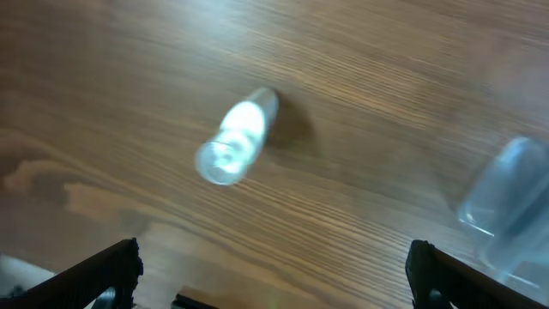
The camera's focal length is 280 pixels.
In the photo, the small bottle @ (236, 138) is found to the left of the gripper.
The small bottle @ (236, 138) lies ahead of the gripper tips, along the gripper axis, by 110 mm.
